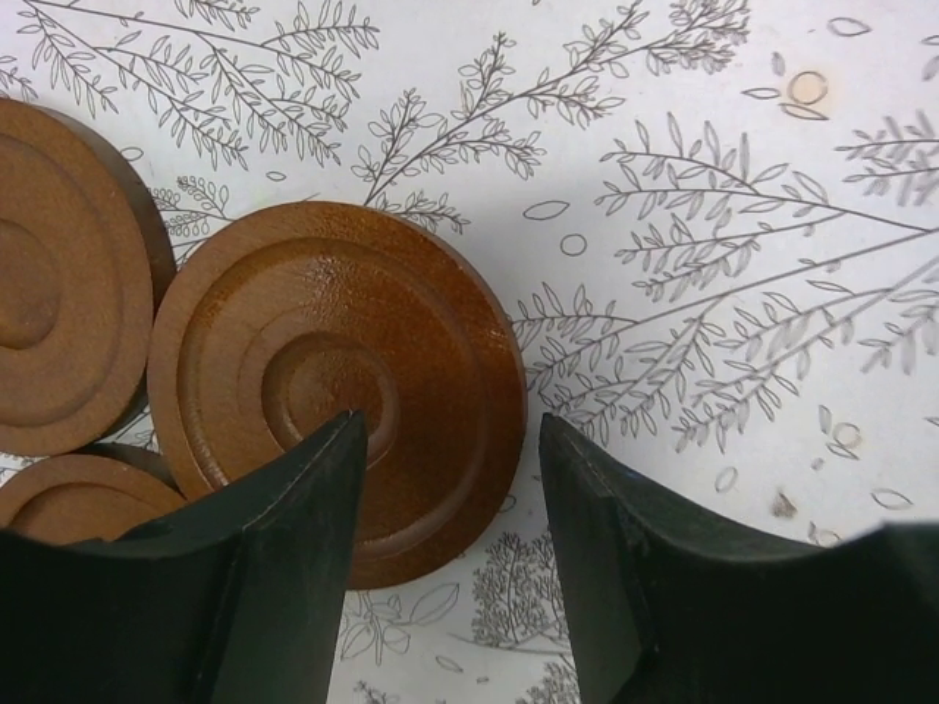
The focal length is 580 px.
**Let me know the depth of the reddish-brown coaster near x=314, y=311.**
approximately 15.5 cm

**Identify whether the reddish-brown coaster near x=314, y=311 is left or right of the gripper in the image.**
left

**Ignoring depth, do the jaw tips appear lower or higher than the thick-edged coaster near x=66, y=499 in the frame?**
higher

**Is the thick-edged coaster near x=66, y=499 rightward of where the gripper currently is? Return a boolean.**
false

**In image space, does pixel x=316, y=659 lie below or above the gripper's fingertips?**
below

